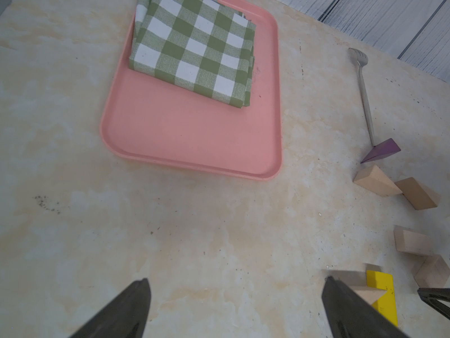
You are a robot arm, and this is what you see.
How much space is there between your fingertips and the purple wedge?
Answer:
About 0.342 meters from the purple wedge.
